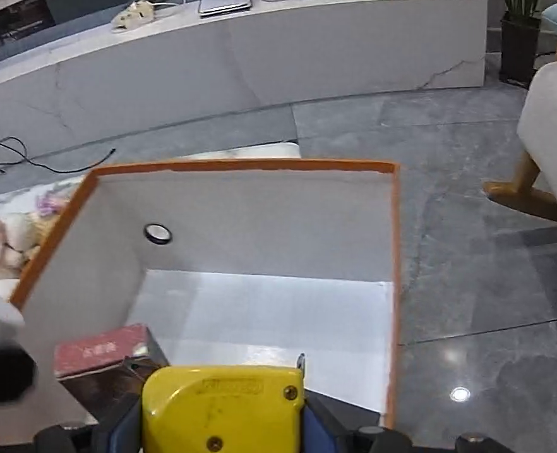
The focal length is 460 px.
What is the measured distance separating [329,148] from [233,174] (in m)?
0.920

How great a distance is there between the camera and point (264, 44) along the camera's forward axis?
4.124 feet

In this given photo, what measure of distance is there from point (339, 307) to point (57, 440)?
279 millimetres

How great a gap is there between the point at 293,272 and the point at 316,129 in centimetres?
95.5

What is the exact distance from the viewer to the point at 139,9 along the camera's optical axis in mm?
1283

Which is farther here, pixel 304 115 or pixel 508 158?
pixel 304 115

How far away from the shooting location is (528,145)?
2.259ft

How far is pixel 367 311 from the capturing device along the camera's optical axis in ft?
1.114

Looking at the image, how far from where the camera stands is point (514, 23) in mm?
1251

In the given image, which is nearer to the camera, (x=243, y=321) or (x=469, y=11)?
(x=243, y=321)

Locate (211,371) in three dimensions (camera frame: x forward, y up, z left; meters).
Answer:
(0.131, -0.042, 0.019)

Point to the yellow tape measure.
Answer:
(223, 438)

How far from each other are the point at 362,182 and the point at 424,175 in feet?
2.764

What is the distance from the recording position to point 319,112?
1332mm

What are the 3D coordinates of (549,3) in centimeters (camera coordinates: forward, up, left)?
(140.5, 85.8, -101.9)

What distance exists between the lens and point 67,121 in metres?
1.350

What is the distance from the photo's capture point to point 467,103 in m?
1.303

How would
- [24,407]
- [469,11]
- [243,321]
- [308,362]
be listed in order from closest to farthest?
1. [24,407]
2. [308,362]
3. [243,321]
4. [469,11]
